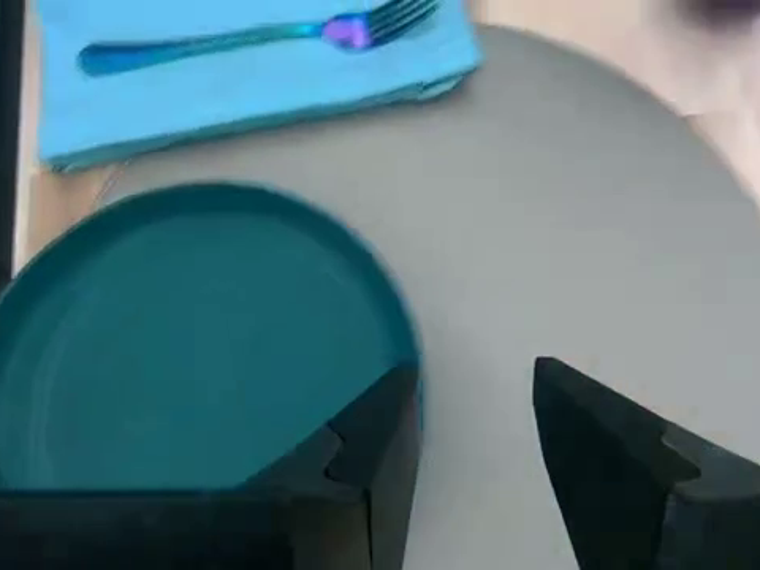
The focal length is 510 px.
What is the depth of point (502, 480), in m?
0.237
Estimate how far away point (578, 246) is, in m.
0.266
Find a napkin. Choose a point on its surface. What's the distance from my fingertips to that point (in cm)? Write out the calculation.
Where the fingertips would meet: at (475, 377), depth ≈ 10.9 cm
Napkin: at (117, 116), depth ≈ 27.2 cm
Ahead = object depth - fingertip depth = 27.2 - 10.9 = 16.3 cm
Right of the fingertips ≈ -17.5 cm
Down from the fingertips ≈ -11.1 cm
Distance = sqrt(ahead^2 + right^2 + down^2) = sqrt(16.3^2 + (-17.5)^2 + (-11.1)^2) = 26.4 cm
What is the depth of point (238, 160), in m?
0.277
